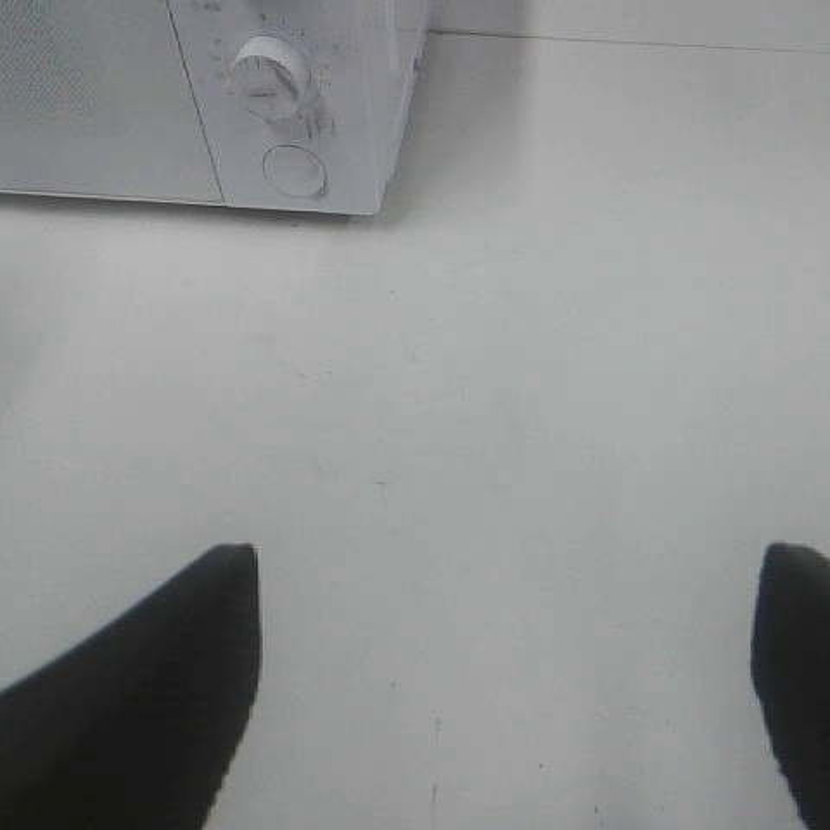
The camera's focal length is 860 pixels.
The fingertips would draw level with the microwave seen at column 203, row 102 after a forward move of 390 mm.
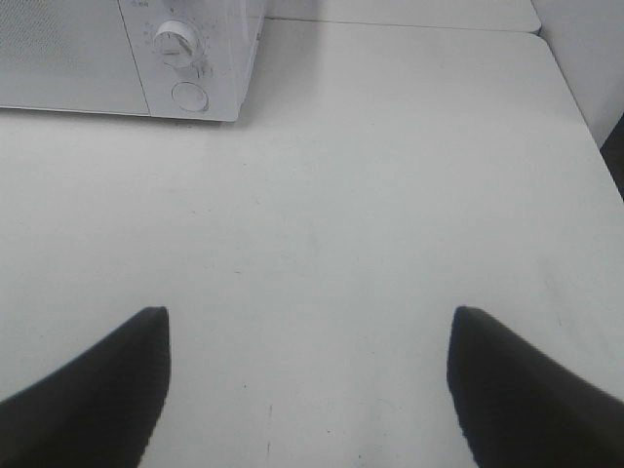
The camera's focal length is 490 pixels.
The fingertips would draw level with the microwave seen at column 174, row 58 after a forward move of 366 mm.
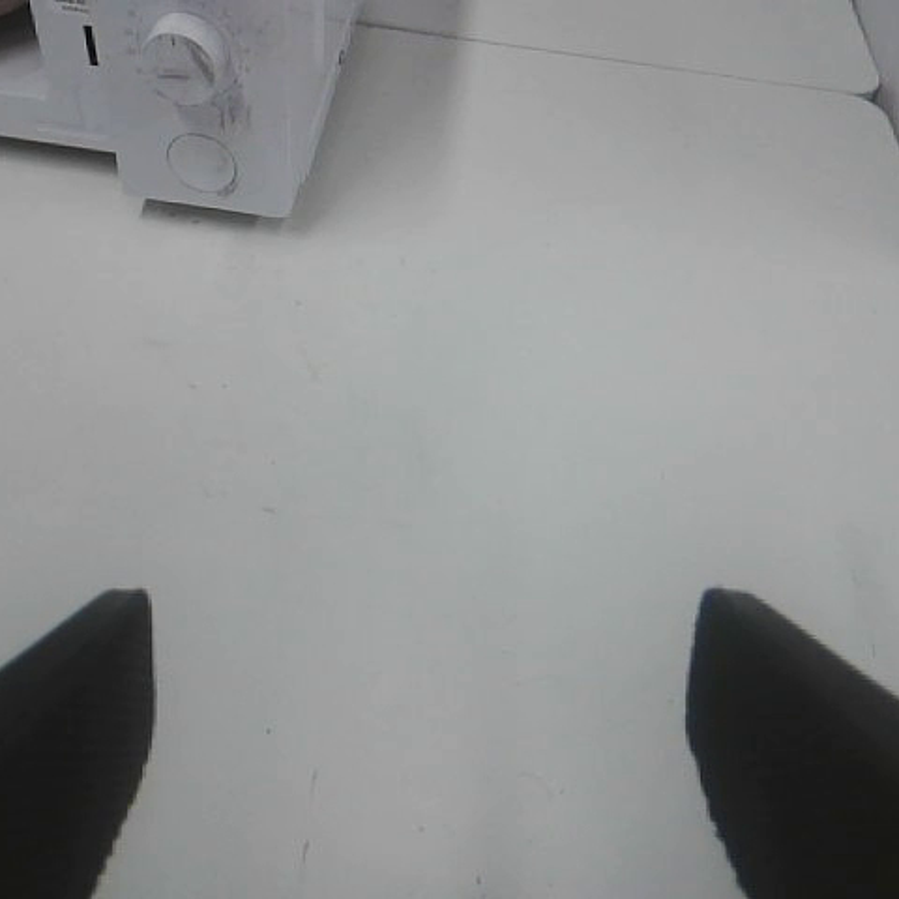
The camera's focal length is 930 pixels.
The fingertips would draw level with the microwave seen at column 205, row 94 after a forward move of 367 mm.
